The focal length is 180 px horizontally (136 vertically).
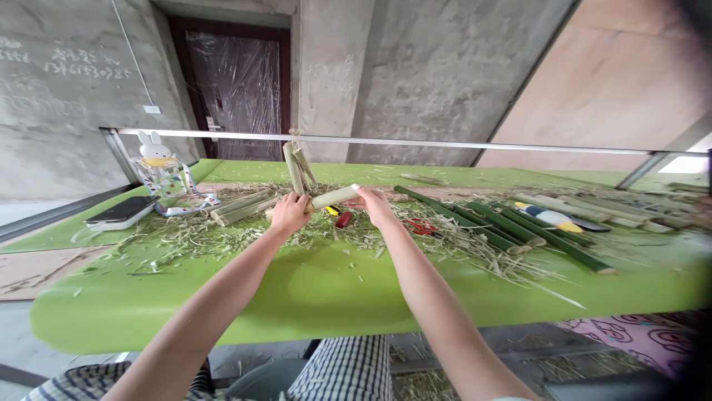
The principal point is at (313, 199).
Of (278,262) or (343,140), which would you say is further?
(343,140)

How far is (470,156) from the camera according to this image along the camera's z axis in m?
2.817

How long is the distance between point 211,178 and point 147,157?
0.328m

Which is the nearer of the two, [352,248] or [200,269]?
[200,269]

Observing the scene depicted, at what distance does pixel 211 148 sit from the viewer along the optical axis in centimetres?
204.3

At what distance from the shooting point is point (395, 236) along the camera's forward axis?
317 millimetres

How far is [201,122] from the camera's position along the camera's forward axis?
1837 mm

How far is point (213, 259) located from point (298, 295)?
0.613 feet

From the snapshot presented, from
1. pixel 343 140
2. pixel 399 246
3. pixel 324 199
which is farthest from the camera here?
pixel 343 140

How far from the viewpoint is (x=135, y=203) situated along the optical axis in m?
0.494

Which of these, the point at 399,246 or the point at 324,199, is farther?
the point at 324,199

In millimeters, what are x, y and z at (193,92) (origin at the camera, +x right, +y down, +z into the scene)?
(-1105, -1307, 1631)

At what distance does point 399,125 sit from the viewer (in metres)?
2.263

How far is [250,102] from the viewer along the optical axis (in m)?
1.813

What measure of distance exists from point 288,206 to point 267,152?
2.020 meters

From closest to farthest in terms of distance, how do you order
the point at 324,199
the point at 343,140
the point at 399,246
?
the point at 399,246
the point at 324,199
the point at 343,140

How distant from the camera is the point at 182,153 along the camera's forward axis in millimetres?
1888

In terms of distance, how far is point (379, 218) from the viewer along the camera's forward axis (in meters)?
0.329

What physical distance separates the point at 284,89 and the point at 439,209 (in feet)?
6.552

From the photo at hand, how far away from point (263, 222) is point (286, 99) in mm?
1942

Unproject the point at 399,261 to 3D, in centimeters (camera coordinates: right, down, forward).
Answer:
(14.8, 14.2, 30.4)

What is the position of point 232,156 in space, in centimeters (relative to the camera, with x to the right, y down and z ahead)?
(-100.2, -70.4, 219.1)

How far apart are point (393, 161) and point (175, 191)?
2.784 m
